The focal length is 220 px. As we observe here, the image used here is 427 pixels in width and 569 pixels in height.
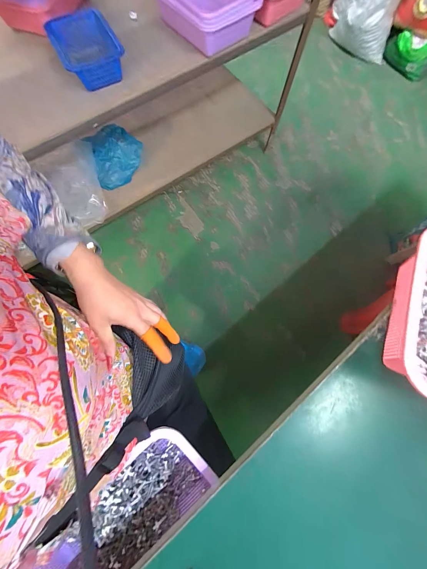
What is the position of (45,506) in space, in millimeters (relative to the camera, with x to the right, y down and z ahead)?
(-124, 164, 164)

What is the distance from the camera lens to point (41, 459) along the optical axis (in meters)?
0.154

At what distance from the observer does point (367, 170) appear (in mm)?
1308

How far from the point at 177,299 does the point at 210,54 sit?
89.1cm

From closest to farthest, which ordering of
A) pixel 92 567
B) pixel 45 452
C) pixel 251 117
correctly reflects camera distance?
pixel 45 452, pixel 92 567, pixel 251 117

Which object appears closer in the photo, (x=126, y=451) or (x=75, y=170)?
(x=126, y=451)

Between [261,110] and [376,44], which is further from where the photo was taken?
[376,44]

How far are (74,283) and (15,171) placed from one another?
0.148 m

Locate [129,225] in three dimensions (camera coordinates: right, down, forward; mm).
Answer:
(-446, -311, 1173)

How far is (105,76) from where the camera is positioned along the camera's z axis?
0.613m

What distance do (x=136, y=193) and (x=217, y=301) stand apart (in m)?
0.607

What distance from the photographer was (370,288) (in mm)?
1134

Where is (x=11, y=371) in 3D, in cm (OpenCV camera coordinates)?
(-13.1, 5.7, 14.4)

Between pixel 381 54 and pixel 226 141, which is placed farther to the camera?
pixel 381 54

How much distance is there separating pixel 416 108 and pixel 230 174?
128.7 centimetres

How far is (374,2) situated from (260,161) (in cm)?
114.5

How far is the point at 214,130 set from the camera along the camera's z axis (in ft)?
3.455

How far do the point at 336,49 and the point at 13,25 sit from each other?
1.866 meters

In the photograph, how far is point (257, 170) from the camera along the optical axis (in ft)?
4.226

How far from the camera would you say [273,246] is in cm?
116.3

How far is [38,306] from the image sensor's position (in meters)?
0.178

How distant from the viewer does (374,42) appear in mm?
1428

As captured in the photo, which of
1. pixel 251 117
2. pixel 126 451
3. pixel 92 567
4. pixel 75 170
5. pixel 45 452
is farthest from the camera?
pixel 251 117
